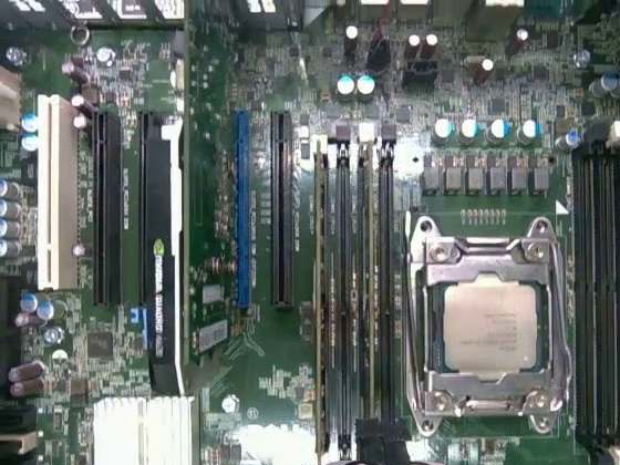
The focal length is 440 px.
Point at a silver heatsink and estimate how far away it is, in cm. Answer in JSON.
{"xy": [145, 444], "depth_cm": 19.6}
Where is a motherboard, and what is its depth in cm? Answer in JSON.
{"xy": [267, 378], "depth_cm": 20.7}
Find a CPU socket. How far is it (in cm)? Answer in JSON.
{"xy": [489, 326], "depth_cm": 20.2}
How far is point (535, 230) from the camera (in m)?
0.209
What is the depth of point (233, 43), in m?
0.191
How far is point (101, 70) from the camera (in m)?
0.207
